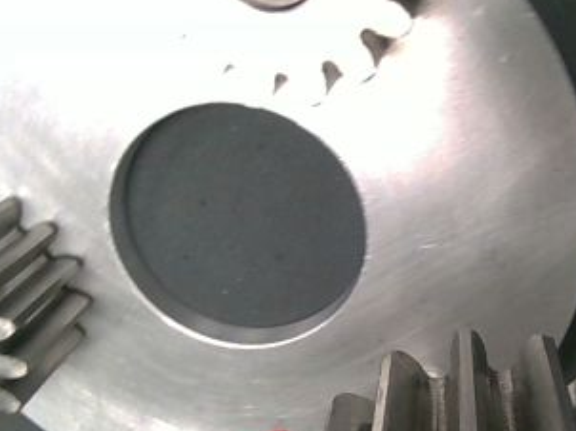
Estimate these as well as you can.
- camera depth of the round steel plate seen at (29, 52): 0.14 metres
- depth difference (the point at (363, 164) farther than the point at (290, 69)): 0.03 metres
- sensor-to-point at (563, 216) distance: 0.14 metres
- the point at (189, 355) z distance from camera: 0.16 metres
